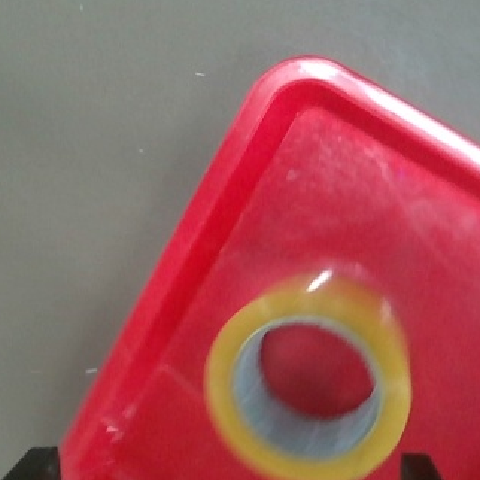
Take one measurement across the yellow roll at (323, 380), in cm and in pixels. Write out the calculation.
Actual size ≈ 11.3 cm
Endpoints: (206, 400), (407, 366)
Apparent size = sqrt((407 - 206)^2 + (400 - 366)^2) = 204 px
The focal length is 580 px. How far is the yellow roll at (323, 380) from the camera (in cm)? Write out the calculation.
Depth = focal length * actual size / apparent size = 580 * 11.3 / 204 = 32.1 cm
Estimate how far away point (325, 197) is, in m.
0.339
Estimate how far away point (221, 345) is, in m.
0.322
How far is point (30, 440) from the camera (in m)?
0.420
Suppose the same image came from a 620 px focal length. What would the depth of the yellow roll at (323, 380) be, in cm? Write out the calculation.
Depth = focal length * actual size / apparent size = 620 * 11.3 / 204 = 34.3 cm
